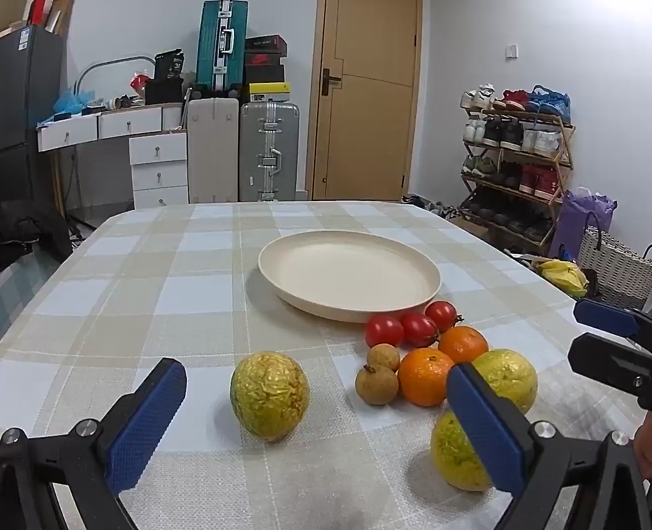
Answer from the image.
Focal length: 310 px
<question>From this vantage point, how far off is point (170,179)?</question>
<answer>1.92 m</answer>
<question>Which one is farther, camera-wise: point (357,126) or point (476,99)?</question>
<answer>point (357,126)</answer>
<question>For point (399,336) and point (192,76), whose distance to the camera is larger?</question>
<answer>point (192,76)</answer>
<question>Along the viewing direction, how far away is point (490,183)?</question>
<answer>1.87 m</answer>
